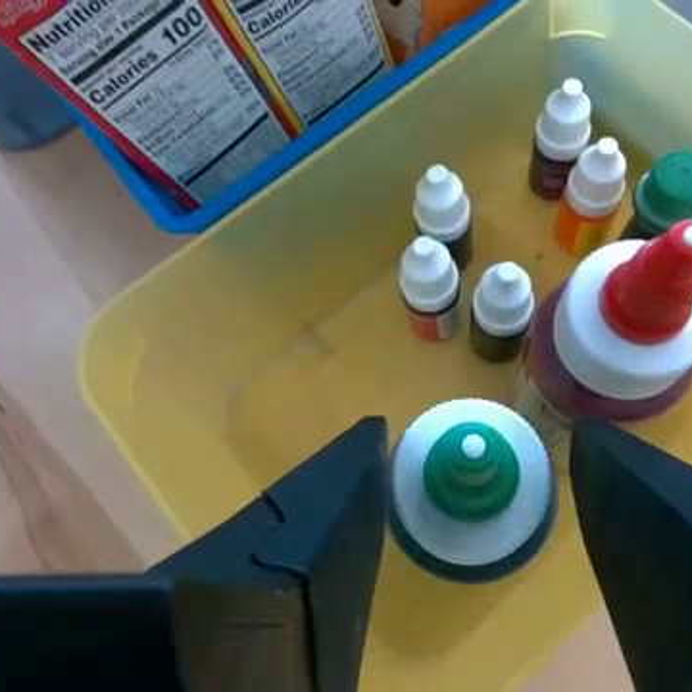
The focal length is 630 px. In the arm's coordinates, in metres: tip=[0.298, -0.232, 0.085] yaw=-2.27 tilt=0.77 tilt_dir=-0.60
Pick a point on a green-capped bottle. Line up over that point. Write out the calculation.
Green-capped bottle: pixel (469, 475)
Where the gripper would land: (491, 451)
Error right in the image ≈ -0.004 m
Error up in the image ≈ -0.006 m
Image right, in the arm's axes = (cos(yaw), sin(yaw)) = (cos(-2.27), sin(-2.27)) = (-0.644, -0.765)
Image up, in the arm's axes = (-sin(yaw), cos(yaw)) = (0.765, -0.644)
Move = error right × image right + error up × image up = -0.004 × (-0.644, -0.765) + (-0.006) × (0.765, -0.644) = (-0.002, 0.007) m
Goal = tip + move = (0.298, -0.232) + (-0.002, 0.007) = (0.296, -0.225) m
Distance to move = √((-0.002)² + 0.007²) = 0.007 m
Already lined up (within 0.02 m)? 0.007 < 0.02, so yes
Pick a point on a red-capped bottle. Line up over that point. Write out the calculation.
Red-capped bottle: pixel (639, 318)
Where the gripper would land: (491, 451)
Error right in the image ≈ 0.024 m
Error up in the image ≈ 0.019 m
Image right, in the arm's axes = (cos(yaw), sin(yaw)) = (cos(-2.27), sin(-2.27)) = (-0.644, -0.765)
Image up, in the arm's axes = (-sin(yaw), cos(yaw)) = (0.765, -0.644)
Move = error right × image right + error up × image up = 0.024 × (-0.644, -0.765) + 0.019 × (0.765, -0.644) = (-0.001, -0.031) m
Goal = tip + move = (0.298, -0.232) + (-0.001, -0.031) = (0.297, -0.263) m
Distance to move = √((-0.001)² + (-0.031)²) = 0.031 m
Already lined up (within 0.02 m)? 0.031 ≥ 0.02, so no
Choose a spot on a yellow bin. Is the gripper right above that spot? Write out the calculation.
Yellow bin: pixel (208, 364)
Where the gripper would land: (491, 451)
Error right in the image ≈ -0.086 m
Error up in the image ≈ 0.044 m
Image right, in the arm's axes = (cos(yaw), sin(yaw)) = (cos(-2.27), sin(-2.27)) = (-0.644, -0.765)
Image up, in the arm's axes = (-sin(yaw), cos(yaw)) = (0.765, -0.644)
Move = error right × image right + error up × image up = -0.086 × (-0.644, -0.765) + 0.044 × (0.765, -0.644) = (0.089, 0.037) m
Goal = tip + move = (0.298, -0.232) + (0.089, 0.037) = (0.387, -0.195) m
Distance to move = √(0.089² + 0.037²) = 0.096 m
Lined up (within 0.02 m)? 0.096 ≥ 0.02, so no
